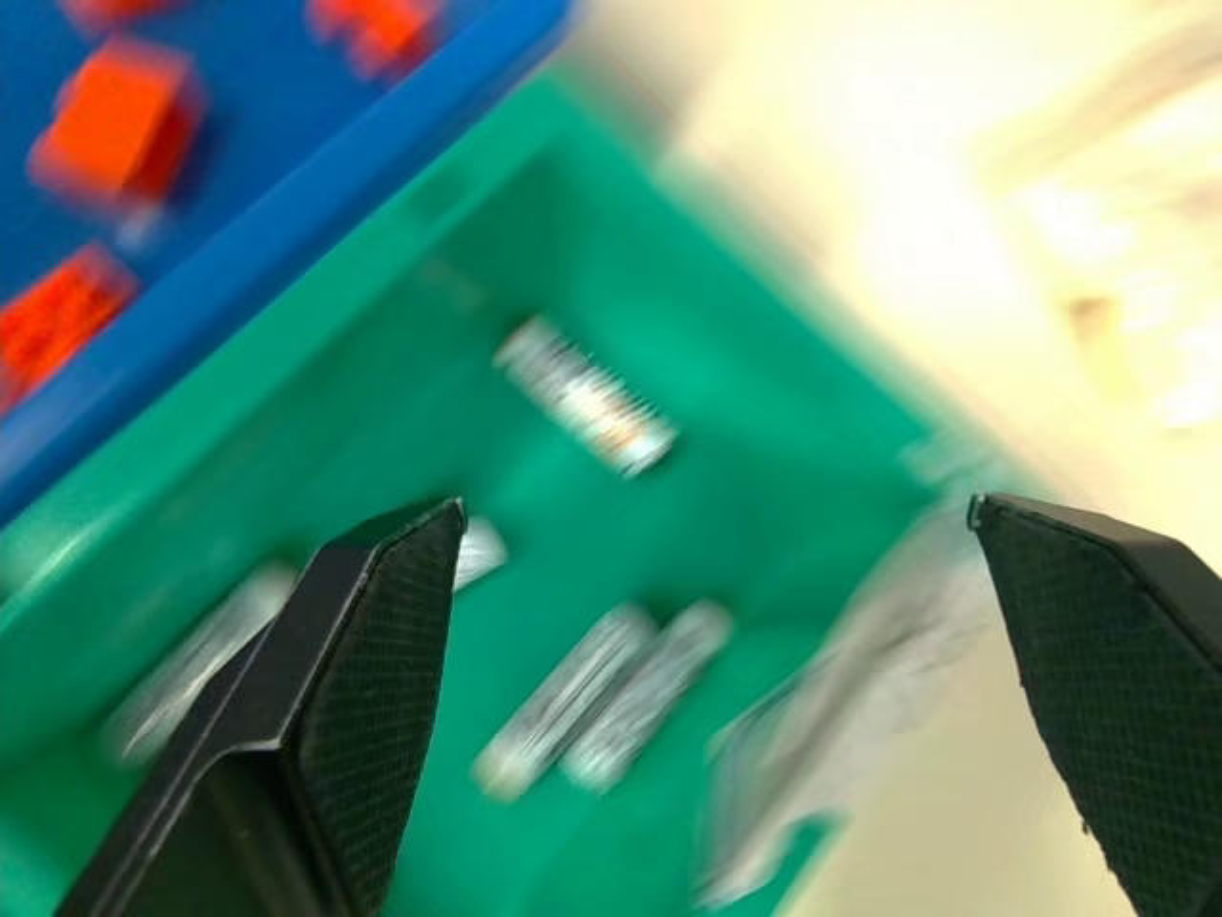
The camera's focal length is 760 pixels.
- Teleop here, how wide is the batteries so I can set the jaws? (Unit: centimeters)
- 2.0cm
- Guess how far the batteries is from the lens.
A: 11.9cm B: 20.6cm C: 6.8cm
- B
- How long is the batteries, as best you can tell?
A: 47.2cm B: 22.7cm C: 10.9cm D: 5.3cm
- D
